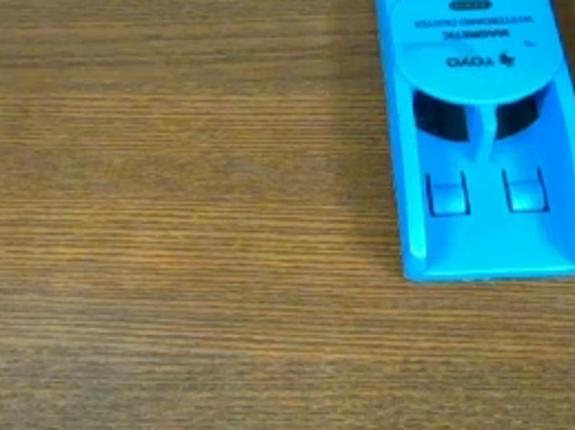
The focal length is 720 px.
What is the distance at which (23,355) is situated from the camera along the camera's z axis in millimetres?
199

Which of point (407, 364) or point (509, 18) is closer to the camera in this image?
point (407, 364)

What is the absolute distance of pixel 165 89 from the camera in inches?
9.83

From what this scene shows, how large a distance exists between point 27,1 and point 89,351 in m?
0.15

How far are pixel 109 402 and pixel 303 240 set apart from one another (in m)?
0.07

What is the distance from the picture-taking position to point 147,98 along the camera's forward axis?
248mm

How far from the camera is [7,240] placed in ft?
0.72

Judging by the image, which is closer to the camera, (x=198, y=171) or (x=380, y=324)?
(x=380, y=324)

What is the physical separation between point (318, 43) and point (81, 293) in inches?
4.71

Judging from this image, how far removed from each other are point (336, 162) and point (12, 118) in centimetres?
11.0

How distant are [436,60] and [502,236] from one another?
55 mm

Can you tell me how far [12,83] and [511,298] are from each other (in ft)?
0.59

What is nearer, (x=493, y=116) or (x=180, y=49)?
(x=493, y=116)

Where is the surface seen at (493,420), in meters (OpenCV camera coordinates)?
(0.053, 0.053, 0.182)

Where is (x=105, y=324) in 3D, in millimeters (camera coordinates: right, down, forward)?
(-51, 31, 203)

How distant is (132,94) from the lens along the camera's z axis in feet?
0.82

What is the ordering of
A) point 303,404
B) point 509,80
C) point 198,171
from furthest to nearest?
point 198,171, point 509,80, point 303,404

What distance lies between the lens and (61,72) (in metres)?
0.26

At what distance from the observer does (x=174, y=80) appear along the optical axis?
25.1 cm

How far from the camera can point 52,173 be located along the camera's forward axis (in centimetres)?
23.3

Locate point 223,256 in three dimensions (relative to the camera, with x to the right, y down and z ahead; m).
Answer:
(-0.019, 0.012, 0.213)

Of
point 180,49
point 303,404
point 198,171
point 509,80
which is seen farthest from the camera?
point 180,49

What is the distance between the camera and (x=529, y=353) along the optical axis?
191 mm
